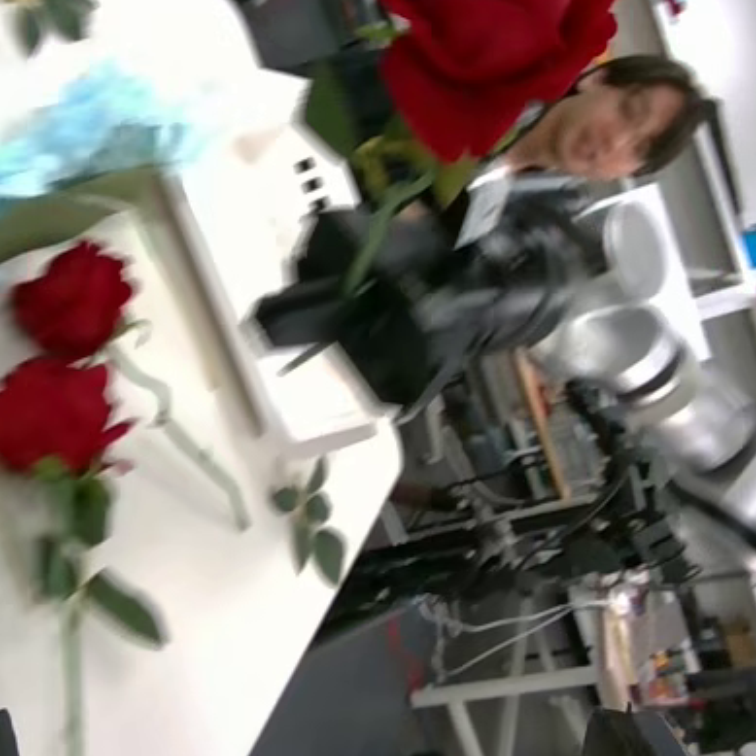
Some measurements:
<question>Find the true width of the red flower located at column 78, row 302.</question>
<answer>Approximately 7.3 centimetres</answer>
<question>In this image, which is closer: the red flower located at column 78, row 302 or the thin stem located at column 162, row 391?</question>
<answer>The red flower</answer>
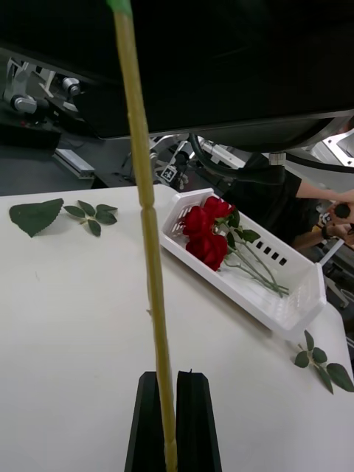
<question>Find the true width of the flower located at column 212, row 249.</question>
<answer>Approximately 6.7 centimetres</answer>
